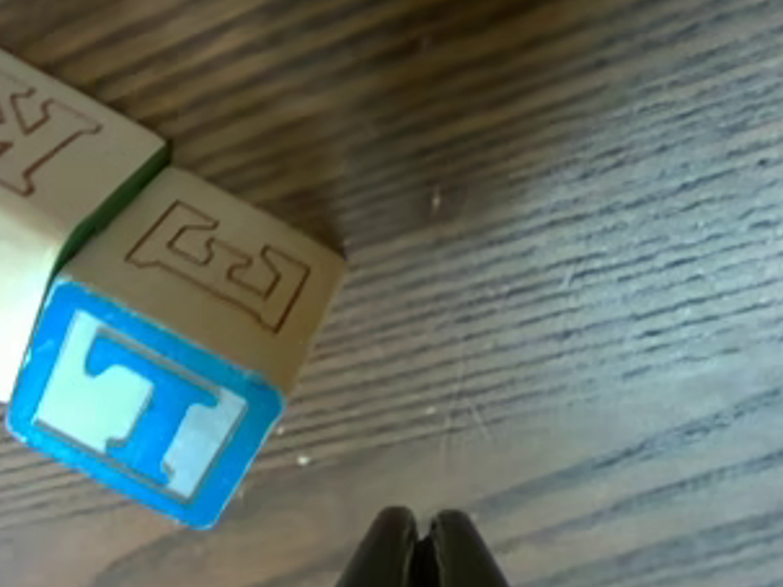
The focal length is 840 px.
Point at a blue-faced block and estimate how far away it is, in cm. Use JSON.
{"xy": [195, 293], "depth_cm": 10.2}
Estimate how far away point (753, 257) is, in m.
0.112
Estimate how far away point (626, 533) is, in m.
0.141
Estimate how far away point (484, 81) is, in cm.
10.6
